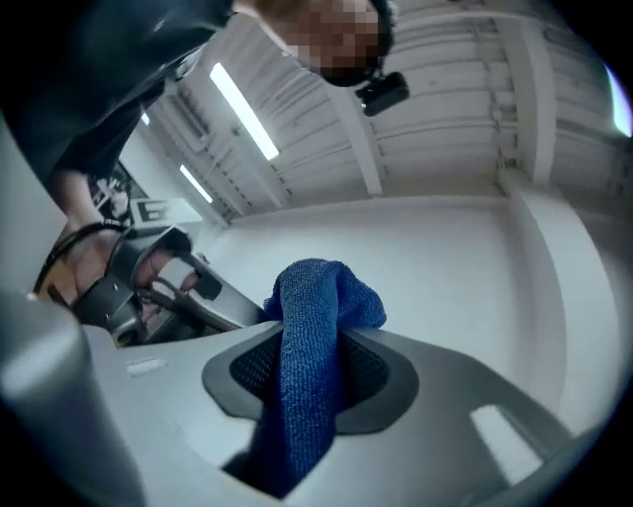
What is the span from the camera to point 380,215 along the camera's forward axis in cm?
139.4

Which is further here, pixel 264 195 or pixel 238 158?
pixel 264 195

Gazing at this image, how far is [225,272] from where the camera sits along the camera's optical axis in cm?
222.7

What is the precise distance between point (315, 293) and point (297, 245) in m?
1.66

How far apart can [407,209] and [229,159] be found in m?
3.18

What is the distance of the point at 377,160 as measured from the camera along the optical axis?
52.72 inches

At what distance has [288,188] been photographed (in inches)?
96.38

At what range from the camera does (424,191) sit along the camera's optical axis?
1.12m

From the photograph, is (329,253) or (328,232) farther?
(328,232)

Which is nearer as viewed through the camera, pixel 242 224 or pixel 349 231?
pixel 349 231

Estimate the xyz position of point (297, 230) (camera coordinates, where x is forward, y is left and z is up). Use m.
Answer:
(1.949, 0.220, 0.255)

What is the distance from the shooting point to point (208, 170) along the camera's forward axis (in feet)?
9.32

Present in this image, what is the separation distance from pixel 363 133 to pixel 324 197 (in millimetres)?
1008

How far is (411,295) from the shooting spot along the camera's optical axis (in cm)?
80.5

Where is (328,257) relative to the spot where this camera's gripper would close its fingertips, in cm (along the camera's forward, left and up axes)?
(125.4, -14.5, -2.4)

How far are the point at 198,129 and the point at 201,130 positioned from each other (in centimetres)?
8.1

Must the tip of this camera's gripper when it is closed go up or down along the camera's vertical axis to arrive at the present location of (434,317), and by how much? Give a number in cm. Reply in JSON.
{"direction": "down", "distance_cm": 32.5}

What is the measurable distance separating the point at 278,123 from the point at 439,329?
2509 mm

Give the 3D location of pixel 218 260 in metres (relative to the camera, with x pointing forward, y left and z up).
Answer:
(2.760, 1.964, -0.235)

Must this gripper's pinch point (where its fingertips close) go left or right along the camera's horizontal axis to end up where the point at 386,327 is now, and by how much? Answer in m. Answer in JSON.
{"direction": "right", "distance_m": 0.429}

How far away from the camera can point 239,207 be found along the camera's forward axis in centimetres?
340.4

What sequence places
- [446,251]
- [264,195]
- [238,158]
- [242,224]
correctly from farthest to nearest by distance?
1. [242,224]
2. [264,195]
3. [238,158]
4. [446,251]

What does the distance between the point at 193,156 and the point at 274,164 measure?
2474 millimetres

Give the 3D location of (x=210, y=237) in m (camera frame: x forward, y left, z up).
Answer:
(4.073, 3.199, 0.381)

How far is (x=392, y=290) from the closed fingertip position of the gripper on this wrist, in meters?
0.97

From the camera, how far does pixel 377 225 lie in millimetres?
1329

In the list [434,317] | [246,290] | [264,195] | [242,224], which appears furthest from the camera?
[242,224]
